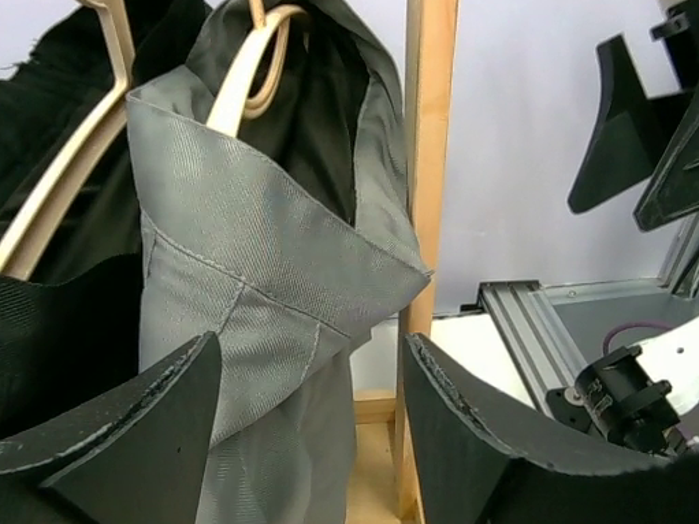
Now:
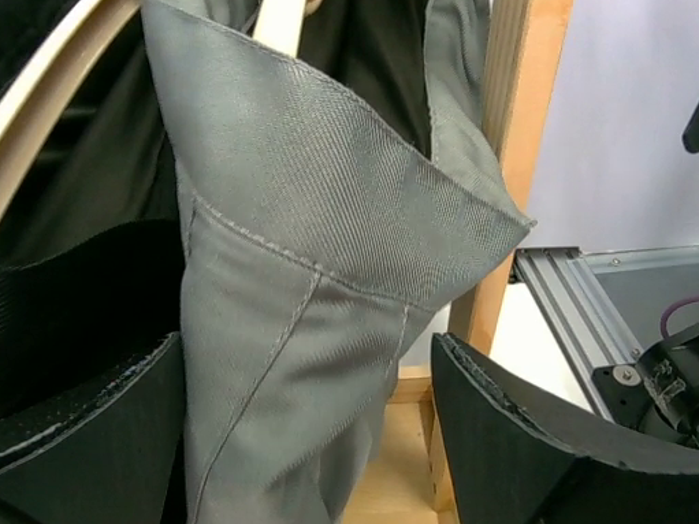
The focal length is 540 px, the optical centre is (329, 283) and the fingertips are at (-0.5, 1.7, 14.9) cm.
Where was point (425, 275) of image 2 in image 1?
[333, 299]
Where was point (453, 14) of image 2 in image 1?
[379, 123]
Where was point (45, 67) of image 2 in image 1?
[70, 158]
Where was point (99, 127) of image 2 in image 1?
[102, 201]
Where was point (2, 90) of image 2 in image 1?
[32, 175]
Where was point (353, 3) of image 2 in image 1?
[297, 115]
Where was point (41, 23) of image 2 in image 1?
[59, 123]
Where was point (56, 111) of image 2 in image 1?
[75, 189]
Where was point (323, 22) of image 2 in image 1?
[272, 127]
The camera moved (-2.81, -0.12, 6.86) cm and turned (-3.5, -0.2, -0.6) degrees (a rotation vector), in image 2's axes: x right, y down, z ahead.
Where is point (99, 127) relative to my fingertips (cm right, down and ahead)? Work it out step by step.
Match in image 1: (102, 201)
Lens distortion: small
With the camera's turn undone = (102, 201) rotated by (3.5, 0.2, 0.6) degrees = (103, 165)
Parallax in y = 165 − 127 = 38 px
Pixels from centre = 165 − 283 = -118 px
Depth = (focal length × move down − pixels from centre × move ahead) / parallax = (540 × (-0.12) − (-118) × 6.86) / 38 = (-64.8 − (-809.48)) / 38 = 744.68 / 38 = 19.6 cm
Right of the camera = (x − centre x) × depth / focal length = (99 − 329) × 19.6 / 540 = -8.3 cm
Down from the camera = (y − centre y) × depth / focal length = (127 − 283) × 19.6 / 540 = -5.7 cm
Offset = (right, down, depth) − fingertips = (-8.3, -5.7, 19.6) − (-0.5, 1.7, 14.9) = (-7.8, -7.4, 4.7) cm
Between the fingers? no
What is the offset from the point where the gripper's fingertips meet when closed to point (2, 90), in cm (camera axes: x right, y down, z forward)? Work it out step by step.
Match in image 1: (32, 175)
Lens distortion: small
With the camera's turn undone = (32, 175) rotated by (3.5, 0.2, 0.6) degrees = (32, 137)
Parallax in y = 137 − 90 = 47 px
Pixels from centre = 137 − 283 = -146 px
Depth = (focal length × move down − pixels from centre × move ahead) / parallax = (540 × (-0.12) − (-146) × 6.86) / 47 = (-64.8 − (-1001.56)) / 47 = 936.76 / 47 = 19.9 cm
Right of the camera ≈ -12.3 cm
Down from the camera ≈ -7.2 cm
Offset = (right, down, depth) − fingertips = (-12.3, -7.2, 19.9) − (-0.5, 1.7, 14.9) = (-11.8, -8.9, 5.0) cm
Between the fingers? no
